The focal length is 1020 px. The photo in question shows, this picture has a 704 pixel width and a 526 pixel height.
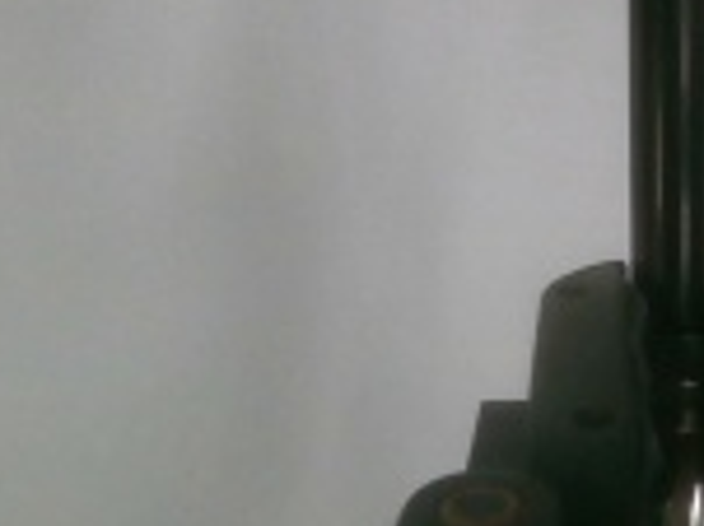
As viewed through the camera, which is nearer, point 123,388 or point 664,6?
point 664,6

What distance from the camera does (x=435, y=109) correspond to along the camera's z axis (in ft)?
0.614

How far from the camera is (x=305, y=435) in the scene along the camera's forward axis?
0.182 m

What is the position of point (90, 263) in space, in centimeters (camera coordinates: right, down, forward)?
(-4.4, 0.0, 19.2)

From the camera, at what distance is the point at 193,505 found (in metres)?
0.183

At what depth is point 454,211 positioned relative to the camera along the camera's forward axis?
184mm

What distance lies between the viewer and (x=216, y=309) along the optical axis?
0.615 feet

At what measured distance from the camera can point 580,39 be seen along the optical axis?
18.5 centimetres

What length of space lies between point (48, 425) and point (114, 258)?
3.0cm

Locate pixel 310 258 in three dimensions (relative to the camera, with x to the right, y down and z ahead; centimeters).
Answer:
(-0.6, -0.1, 18.6)

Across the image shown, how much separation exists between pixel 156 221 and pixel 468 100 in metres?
0.059

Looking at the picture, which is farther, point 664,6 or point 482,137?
point 482,137

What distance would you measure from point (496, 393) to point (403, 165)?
4.5cm

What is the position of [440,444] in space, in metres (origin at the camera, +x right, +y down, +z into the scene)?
(0.016, 0.032, 0.178)

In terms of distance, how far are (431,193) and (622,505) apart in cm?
11.9

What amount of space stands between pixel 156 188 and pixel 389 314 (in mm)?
47

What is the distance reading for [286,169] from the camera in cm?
19.0

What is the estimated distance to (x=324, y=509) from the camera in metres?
0.179

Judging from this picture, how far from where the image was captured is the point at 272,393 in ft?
0.602

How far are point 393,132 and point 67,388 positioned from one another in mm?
71
